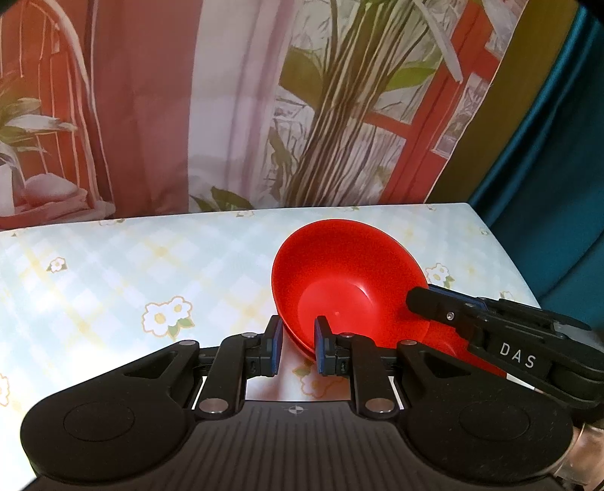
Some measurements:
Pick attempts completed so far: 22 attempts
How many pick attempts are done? 22 attempts
Please identify which of the spot at (347,280) and the printed backdrop at (227,106) is nearest the camera. Reply in plain English. Should be the spot at (347,280).
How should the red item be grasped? Gently, by its rim.
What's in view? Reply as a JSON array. ["red bowl", "flowered tablecloth", "printed backdrop", "teal curtain", "black gripper"]
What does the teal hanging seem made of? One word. Fabric
Camera-to-pixel (150,141) range? Reply in plain English. Somewhere near 0.272 m.
